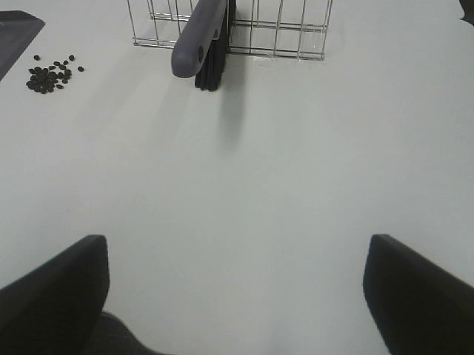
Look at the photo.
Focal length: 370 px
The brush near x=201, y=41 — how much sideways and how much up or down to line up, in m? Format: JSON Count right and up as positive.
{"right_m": -0.029, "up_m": 0.055}
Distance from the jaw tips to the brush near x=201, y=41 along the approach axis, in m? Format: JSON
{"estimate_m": 0.287}
